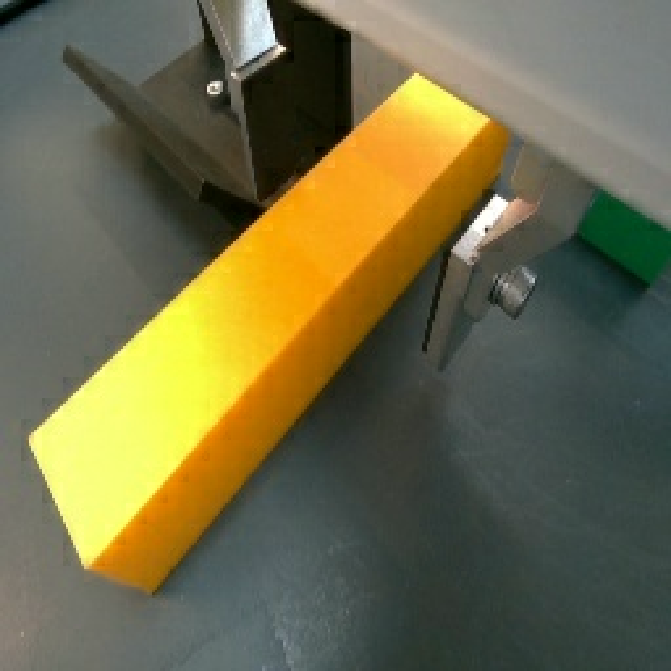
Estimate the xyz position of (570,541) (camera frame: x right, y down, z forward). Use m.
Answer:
(0.077, 0.049, 0.128)

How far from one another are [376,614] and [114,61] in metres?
0.29

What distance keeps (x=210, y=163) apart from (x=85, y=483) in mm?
120

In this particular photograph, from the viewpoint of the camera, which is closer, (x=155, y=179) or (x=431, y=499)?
(x=431, y=499)

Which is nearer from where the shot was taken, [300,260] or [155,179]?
[300,260]

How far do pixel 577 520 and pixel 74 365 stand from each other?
19.4 centimetres

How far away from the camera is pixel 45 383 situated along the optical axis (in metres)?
0.17

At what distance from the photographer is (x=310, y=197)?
0.482 ft

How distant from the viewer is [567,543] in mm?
128

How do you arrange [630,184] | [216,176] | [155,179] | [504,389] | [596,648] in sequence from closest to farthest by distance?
[630,184] → [596,648] → [504,389] → [216,176] → [155,179]

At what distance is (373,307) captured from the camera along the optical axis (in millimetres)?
157

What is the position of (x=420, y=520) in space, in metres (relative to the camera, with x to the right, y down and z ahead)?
(0.031, 0.046, 0.134)

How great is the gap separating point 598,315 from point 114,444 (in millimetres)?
176

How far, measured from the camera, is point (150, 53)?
26.8 centimetres

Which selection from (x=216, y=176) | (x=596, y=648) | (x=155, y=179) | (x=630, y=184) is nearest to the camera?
(x=630, y=184)

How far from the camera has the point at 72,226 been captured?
20.4 centimetres

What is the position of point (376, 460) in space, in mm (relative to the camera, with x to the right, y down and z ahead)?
(17, 33, 144)

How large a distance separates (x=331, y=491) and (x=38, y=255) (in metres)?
0.17

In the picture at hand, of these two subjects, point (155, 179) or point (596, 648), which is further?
point (155, 179)

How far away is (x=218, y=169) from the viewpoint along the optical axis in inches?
7.54

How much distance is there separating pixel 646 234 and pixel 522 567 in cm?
11.0

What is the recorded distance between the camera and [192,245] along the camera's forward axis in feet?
0.63

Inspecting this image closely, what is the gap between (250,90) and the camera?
0.13 metres
